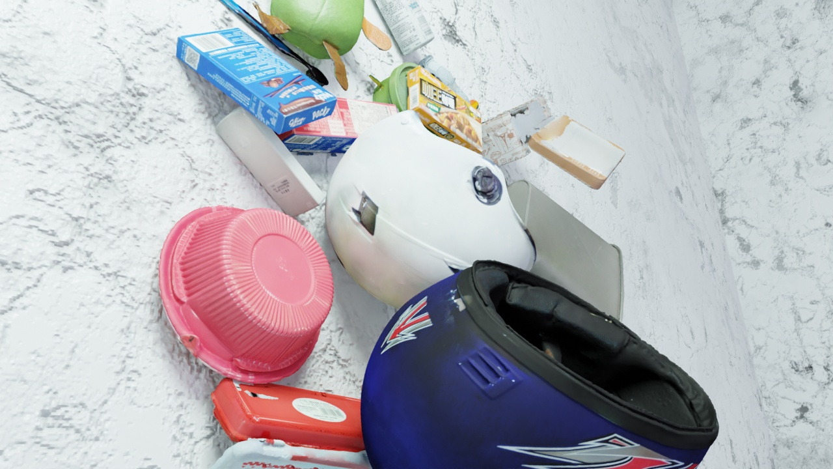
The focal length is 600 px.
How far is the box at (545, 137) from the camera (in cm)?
99.8
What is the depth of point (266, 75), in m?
0.628
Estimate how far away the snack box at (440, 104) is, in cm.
88.9
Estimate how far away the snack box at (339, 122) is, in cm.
76.1
